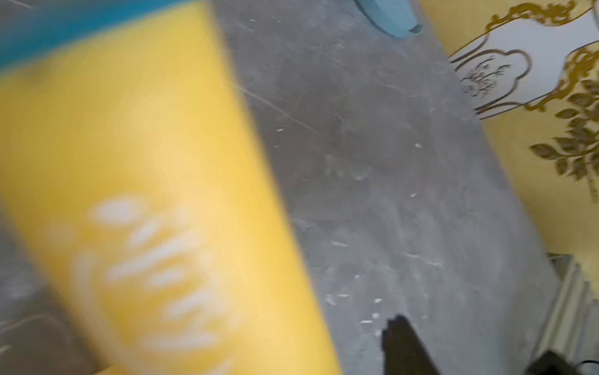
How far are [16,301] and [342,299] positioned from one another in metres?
0.243

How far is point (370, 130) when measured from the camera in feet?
1.489

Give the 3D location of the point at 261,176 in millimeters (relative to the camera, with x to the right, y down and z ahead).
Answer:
(-6, -2, 60)

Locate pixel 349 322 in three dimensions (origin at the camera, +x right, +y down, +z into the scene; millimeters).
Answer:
(46, 109, 374)

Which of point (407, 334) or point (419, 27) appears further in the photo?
point (419, 27)

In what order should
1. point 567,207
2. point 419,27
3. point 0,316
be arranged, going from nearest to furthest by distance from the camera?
point 0,316, point 419,27, point 567,207

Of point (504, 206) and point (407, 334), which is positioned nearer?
point (407, 334)

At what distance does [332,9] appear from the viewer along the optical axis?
1.543 feet

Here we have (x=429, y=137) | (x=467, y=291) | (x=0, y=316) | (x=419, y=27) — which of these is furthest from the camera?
(x=419, y=27)

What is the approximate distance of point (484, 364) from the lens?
46.8cm

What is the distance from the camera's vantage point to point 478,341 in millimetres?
471

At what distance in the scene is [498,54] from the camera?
61.7cm

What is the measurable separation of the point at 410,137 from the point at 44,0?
40.3 centimetres

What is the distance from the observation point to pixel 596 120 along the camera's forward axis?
1.852 feet

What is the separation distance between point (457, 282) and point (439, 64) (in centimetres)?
30.8

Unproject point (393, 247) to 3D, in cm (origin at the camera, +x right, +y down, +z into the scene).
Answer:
(10.1, 5.6, 42.9)

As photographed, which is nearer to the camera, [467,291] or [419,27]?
[467,291]

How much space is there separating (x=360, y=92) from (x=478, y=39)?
0.312 m

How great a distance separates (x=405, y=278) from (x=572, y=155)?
15.38 inches

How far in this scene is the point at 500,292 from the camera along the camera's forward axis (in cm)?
52.2

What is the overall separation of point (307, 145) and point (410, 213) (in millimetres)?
151

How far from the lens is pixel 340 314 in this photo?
1.212 ft

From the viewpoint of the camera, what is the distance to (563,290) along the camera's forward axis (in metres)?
0.615
